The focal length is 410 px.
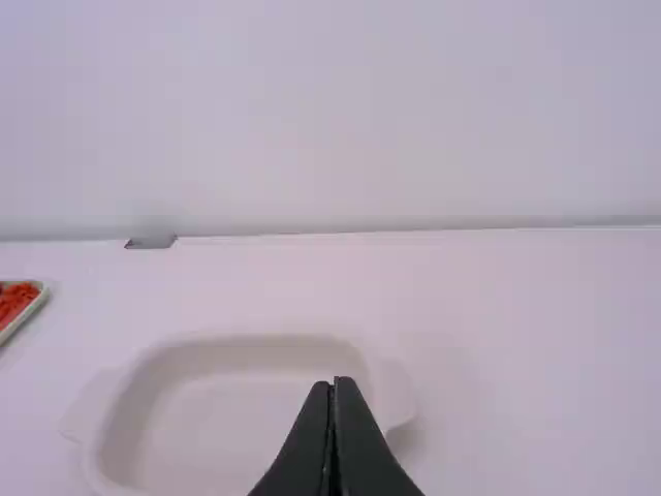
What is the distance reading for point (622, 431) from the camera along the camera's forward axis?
30.1cm

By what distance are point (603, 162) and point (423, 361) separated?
0.416 metres

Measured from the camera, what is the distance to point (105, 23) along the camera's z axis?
1.529 ft

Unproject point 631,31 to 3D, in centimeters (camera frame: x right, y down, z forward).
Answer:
(35.6, -26.3, 47.7)

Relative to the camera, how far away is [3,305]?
1.404 feet

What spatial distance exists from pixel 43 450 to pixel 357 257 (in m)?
0.360

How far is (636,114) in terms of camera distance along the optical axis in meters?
0.525

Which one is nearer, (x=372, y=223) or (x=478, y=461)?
(x=478, y=461)

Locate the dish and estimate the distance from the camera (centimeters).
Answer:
[232,399], 32.8 centimeters

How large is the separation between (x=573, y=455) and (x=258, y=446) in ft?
0.738

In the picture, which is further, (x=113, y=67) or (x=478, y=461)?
(x=113, y=67)

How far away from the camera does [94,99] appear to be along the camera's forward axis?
1.660 feet

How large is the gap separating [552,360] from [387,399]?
18.1 cm

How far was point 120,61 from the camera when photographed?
48.5 cm

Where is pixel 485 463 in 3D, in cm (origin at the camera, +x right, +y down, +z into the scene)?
(10.8, 14.7, 28.1)

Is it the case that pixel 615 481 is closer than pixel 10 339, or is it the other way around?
pixel 615 481

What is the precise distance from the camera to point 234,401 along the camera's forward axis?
0.326 metres

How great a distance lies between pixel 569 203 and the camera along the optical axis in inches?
23.13
